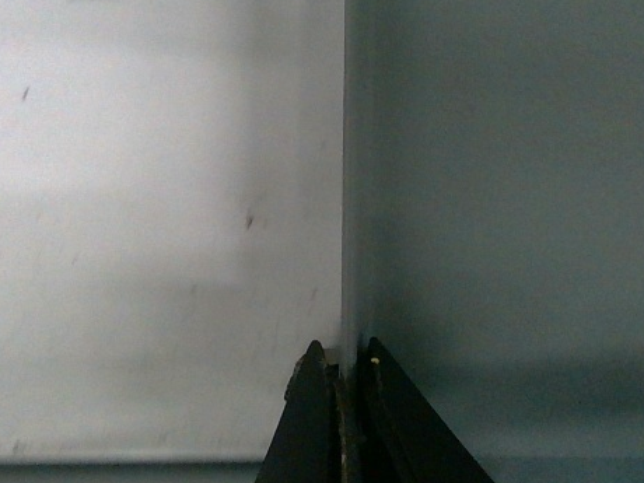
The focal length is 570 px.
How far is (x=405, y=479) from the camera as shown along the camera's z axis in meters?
0.071

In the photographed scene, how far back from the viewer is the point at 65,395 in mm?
93

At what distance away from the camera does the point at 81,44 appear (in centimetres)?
9.6

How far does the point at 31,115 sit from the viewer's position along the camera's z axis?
0.094 m

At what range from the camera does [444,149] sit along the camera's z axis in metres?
0.107

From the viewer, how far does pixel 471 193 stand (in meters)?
0.107

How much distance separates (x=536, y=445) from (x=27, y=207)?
3.94 inches

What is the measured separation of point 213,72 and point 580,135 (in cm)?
7.1

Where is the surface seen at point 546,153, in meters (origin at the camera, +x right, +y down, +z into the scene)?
(0.043, -0.017, 0.110)

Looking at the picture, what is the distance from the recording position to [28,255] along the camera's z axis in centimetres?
9.3

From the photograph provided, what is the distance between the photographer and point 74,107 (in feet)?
0.312

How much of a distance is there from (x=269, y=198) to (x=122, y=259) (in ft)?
0.092

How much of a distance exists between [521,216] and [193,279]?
2.44 inches

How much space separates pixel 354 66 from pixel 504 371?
0.208ft

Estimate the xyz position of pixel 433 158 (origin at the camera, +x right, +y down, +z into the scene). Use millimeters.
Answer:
(21, -15, 106)

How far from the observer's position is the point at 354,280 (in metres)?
0.103

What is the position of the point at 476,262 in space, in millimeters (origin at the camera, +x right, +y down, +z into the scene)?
(29, 4, 106)

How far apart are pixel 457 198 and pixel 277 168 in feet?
0.111
